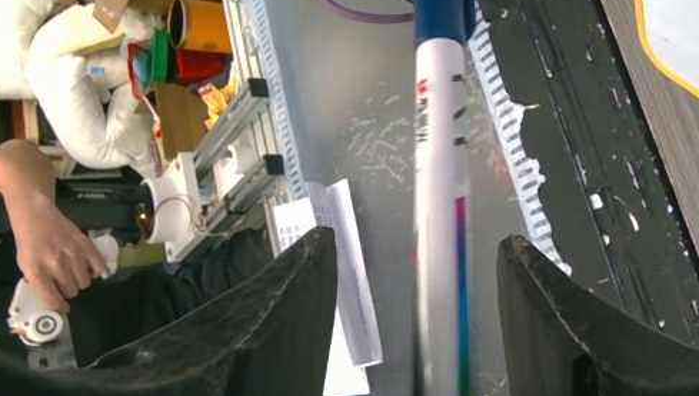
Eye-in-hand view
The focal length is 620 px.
depth reading for the surface at (236,256):
1.07 m
the surface at (135,113) depth from viewpoint:
3.11 m
the surface at (203,85)/the surface at (679,266) closer to camera:
the surface at (679,266)
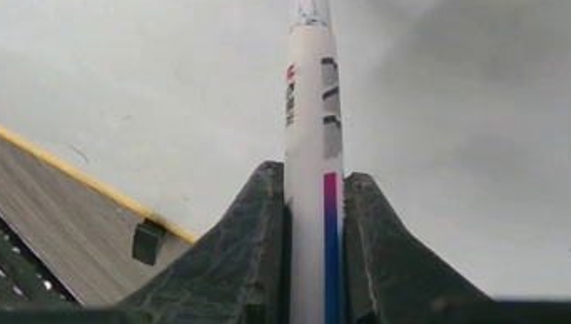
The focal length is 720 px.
depth reading for the surface at (152,55):
0.24 m
the surface at (94,301) depth from viewpoint:
0.43 m
the surface at (96,137)/the surface at (259,276) closer to camera:
the surface at (259,276)
